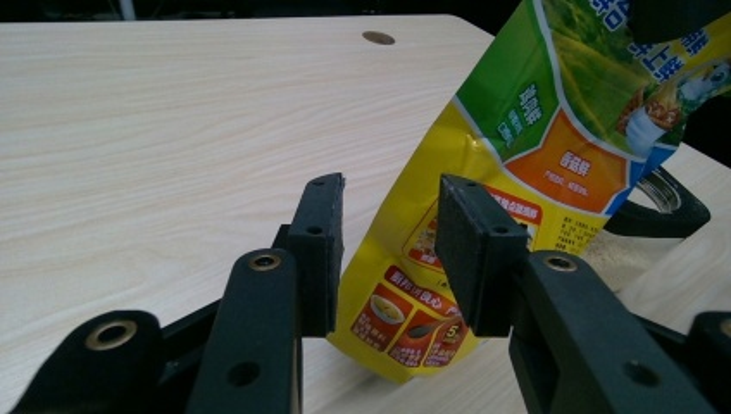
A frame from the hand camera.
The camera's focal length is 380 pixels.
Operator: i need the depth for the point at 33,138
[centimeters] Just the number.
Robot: 27.0
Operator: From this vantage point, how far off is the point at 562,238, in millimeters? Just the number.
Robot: 146
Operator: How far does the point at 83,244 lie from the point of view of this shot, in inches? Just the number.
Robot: 8.6
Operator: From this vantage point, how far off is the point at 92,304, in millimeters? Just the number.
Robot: 195
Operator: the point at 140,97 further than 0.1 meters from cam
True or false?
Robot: True
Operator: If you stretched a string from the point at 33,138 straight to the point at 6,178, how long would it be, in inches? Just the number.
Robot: 1.7
